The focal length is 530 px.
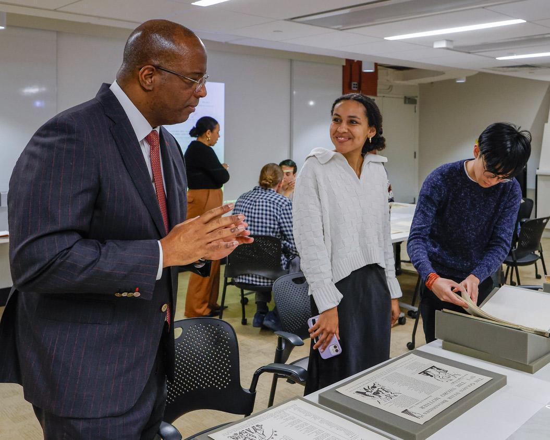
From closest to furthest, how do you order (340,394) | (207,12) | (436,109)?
(340,394), (207,12), (436,109)

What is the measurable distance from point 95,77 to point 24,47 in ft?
2.87

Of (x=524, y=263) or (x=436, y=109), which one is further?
(x=436, y=109)

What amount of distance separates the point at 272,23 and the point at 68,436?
4387mm

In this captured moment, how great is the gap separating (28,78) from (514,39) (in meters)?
5.09

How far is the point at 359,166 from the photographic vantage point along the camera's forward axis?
2242 mm

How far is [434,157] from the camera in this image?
38.3 ft

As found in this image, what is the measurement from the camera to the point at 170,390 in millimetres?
1994

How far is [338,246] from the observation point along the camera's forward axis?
2.08 meters

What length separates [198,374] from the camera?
2.05m

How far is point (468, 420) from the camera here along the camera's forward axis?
1296 millimetres

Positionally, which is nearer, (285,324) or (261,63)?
(285,324)

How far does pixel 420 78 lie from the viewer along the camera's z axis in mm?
10219

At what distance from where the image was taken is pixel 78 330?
1.20m

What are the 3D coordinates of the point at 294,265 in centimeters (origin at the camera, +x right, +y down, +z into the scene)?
(17, 39, 458)

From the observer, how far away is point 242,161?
7668 mm

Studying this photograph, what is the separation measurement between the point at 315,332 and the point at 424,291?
2.12ft

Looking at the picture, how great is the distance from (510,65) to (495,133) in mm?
6647

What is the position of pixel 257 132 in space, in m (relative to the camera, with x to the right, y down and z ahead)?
(-0.26, -1.28, 7.82)

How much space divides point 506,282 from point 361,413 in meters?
5.49

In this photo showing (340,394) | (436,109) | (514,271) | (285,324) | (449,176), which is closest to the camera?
(340,394)

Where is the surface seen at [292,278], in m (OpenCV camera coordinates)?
(0.09, 0.31, 2.82)

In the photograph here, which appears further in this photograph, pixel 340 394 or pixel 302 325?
pixel 302 325
